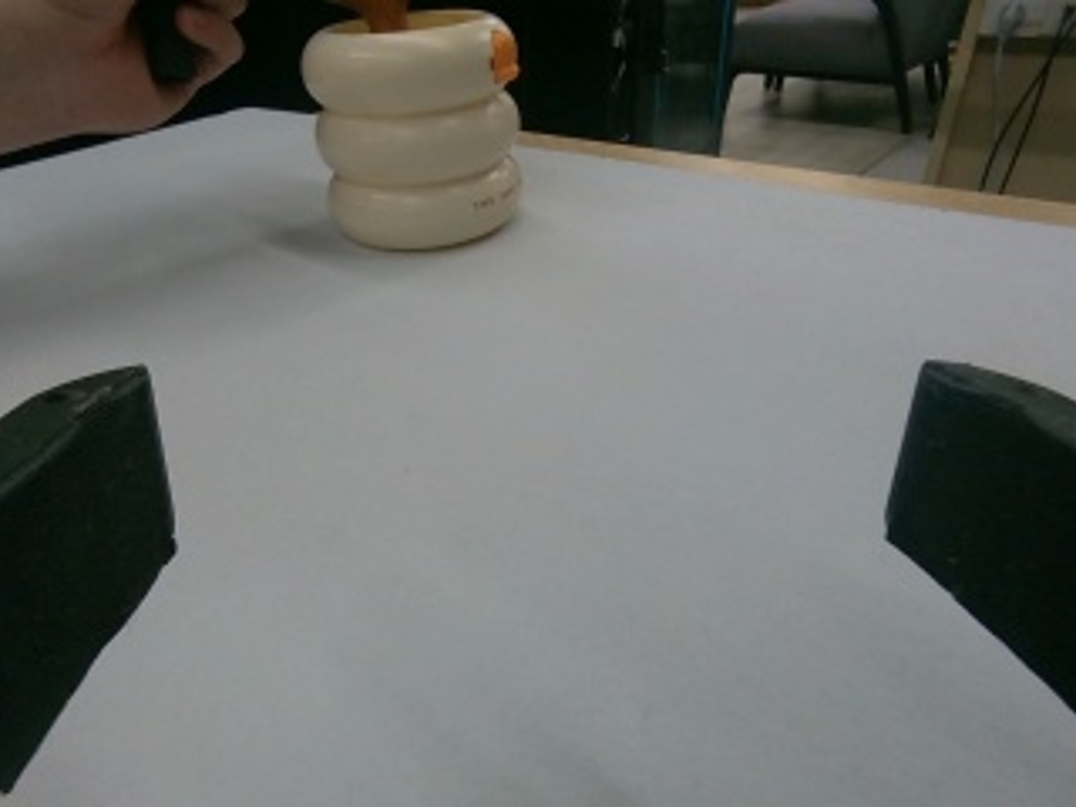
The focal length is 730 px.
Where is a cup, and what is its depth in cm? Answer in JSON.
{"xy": [418, 132], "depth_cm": 33.2}
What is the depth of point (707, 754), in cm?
14.2
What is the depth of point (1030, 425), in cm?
7.2
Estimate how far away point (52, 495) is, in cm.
6.8
